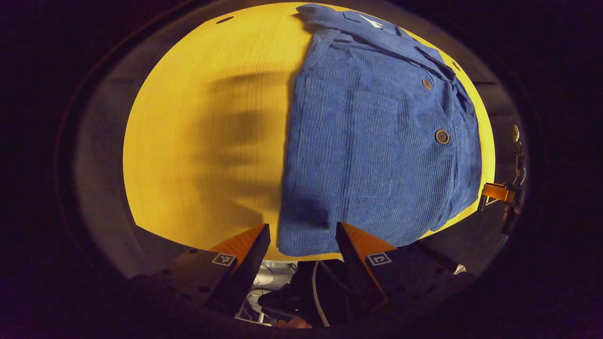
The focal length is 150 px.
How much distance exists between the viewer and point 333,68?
13.0cm

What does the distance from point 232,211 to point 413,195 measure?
0.226m

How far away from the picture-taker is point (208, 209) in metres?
0.147

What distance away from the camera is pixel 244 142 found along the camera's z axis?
14.0cm

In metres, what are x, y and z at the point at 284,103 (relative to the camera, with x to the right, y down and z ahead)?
(-0.016, -0.080, 0.138)

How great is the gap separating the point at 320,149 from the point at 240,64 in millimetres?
156

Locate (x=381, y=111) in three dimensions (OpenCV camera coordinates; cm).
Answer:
(9.3, -8.1, 14.2)

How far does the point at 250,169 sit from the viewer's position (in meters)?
0.144

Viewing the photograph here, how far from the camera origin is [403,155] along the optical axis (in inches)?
5.98

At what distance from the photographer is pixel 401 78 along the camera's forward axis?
139 millimetres

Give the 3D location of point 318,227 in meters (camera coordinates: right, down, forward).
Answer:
(0.019, 0.066, 0.152)

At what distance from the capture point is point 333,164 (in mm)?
146

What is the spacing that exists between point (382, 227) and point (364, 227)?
2.6cm

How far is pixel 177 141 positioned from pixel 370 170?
0.746 feet

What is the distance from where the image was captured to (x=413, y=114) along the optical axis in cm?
14.8

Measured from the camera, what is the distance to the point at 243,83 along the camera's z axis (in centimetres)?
13.1

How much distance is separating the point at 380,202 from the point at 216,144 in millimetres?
194

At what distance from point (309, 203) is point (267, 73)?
6.67 inches
